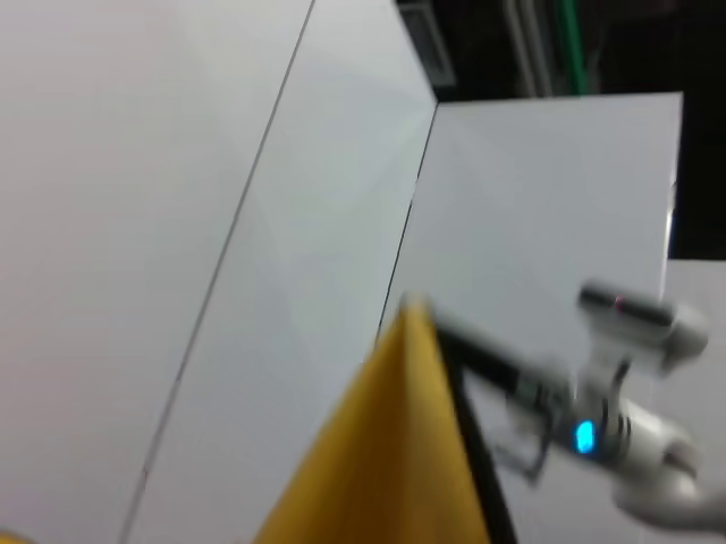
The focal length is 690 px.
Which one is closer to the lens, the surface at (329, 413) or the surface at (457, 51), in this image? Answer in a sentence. The surface at (329, 413) is closest.
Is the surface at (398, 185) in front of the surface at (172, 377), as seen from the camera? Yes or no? No.
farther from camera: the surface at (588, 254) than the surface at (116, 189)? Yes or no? Yes.
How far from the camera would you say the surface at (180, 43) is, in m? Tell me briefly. Estimated at 0.680 m.
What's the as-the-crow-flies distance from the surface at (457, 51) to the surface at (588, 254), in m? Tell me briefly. Around 2.419 m.
